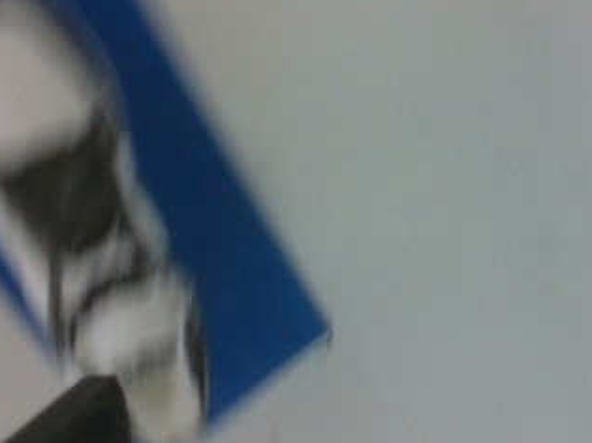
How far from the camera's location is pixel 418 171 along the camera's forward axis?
37.8cm

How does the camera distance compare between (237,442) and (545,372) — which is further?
(545,372)

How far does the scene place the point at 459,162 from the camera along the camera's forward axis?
0.386m

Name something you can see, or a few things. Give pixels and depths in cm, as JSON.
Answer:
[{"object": "mat", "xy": [237, 259], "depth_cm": 35.4}]

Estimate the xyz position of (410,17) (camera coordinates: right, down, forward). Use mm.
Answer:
(48, -86, 355)

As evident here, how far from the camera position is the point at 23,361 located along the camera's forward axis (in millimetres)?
330

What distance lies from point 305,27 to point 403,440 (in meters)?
0.206

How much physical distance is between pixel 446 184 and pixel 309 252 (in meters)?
0.073

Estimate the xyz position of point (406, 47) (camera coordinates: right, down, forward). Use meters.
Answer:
(0.047, -0.074, 0.359)

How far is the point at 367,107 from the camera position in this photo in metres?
0.359

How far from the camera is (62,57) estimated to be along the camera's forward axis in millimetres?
276

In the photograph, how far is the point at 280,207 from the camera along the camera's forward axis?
355 millimetres

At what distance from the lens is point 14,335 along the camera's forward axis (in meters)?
0.326

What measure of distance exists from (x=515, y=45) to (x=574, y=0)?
3.8 centimetres

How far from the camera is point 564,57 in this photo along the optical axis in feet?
1.296

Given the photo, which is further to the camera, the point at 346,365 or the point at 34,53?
the point at 346,365

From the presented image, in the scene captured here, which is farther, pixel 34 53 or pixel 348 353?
pixel 348 353

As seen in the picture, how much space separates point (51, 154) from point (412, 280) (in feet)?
0.604
